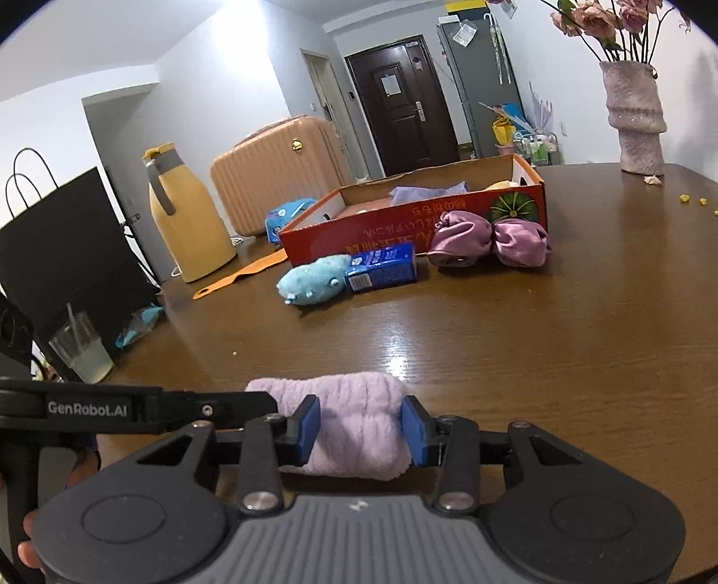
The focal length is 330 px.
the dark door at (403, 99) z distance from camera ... 388 cm.
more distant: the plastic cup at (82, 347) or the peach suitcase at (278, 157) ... The peach suitcase.
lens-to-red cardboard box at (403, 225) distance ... 35 cm.
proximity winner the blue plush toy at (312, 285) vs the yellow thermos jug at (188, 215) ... The blue plush toy.
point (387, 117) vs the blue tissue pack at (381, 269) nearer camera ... The blue tissue pack at (381, 269).
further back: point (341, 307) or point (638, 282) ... Point (341, 307).
